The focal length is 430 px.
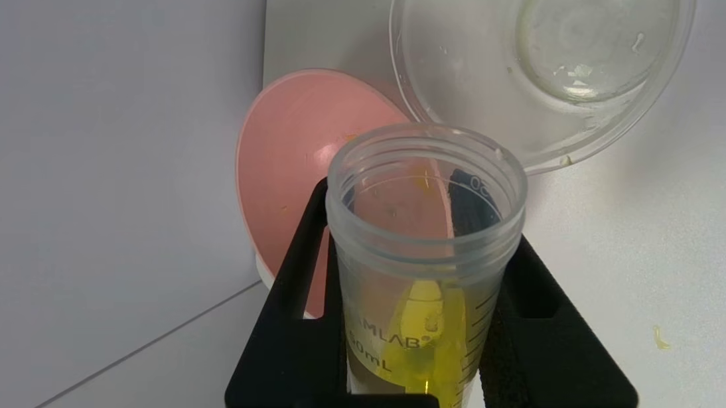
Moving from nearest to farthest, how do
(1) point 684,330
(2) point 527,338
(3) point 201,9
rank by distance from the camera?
(2) point 527,338, (1) point 684,330, (3) point 201,9

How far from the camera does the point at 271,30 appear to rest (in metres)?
0.310

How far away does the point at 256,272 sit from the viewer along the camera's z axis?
432 mm

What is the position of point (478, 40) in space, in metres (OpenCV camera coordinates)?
(0.061, -0.086, 0.225)

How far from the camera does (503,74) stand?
222 millimetres

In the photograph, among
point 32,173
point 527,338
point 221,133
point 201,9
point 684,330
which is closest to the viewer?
point 527,338

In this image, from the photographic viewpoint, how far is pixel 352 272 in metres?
0.086

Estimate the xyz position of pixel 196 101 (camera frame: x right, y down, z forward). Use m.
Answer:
(-0.115, -0.071, 0.296)

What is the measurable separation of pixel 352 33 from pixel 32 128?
18.7 cm

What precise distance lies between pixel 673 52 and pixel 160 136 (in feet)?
0.949

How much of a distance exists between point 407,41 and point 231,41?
128 millimetres

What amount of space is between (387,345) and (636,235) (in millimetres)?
183

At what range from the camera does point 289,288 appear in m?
0.086

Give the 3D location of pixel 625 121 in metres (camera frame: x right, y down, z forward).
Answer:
(0.125, -0.039, 0.201)

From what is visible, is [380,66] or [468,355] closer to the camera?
[468,355]

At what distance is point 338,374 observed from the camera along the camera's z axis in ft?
0.224

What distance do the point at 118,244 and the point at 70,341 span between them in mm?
76

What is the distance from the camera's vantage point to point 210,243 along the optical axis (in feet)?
1.188

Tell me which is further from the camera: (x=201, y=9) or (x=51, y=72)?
(x=201, y=9)

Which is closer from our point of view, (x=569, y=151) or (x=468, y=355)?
(x=468, y=355)

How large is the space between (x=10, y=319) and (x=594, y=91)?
349 mm

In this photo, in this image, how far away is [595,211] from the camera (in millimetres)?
222

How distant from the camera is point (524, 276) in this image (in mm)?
89
